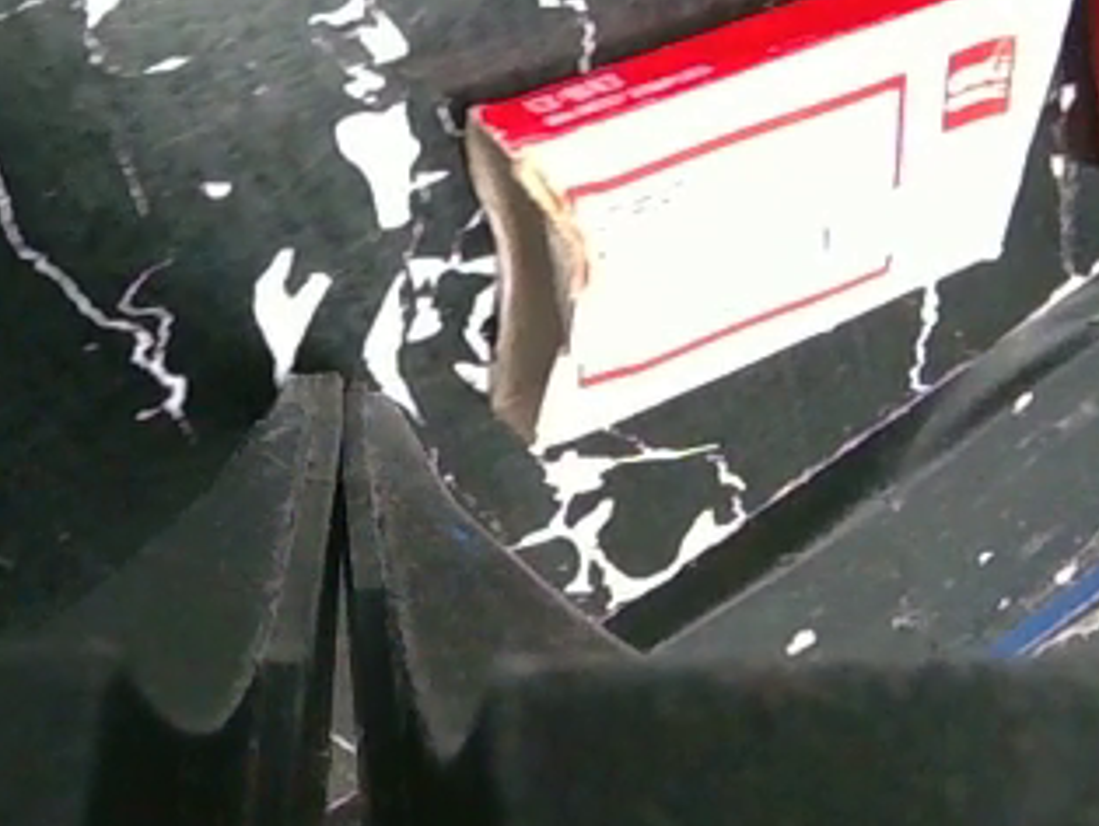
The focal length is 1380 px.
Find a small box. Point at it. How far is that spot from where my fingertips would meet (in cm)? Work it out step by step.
Where the fingertips would meet: pixel (338, 417), depth ~ 14.9 cm
Small box: pixel (726, 194), depth ~ 14.5 cm
Forward = object depth - fingertip depth = 14.5 - 14.9 = -0.4 cm
Right of the fingertips ~ 4.1 cm
Down from the fingertips ~ -2.4 cm
Total distance = sqrt(forward**2 + right**2 + down**2) = sqrt((-0.4)**2 + 4.1**2 + (-2.4)**2) = 4.8 cm
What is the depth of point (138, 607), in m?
0.084
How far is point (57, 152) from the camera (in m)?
0.124
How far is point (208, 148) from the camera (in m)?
0.130
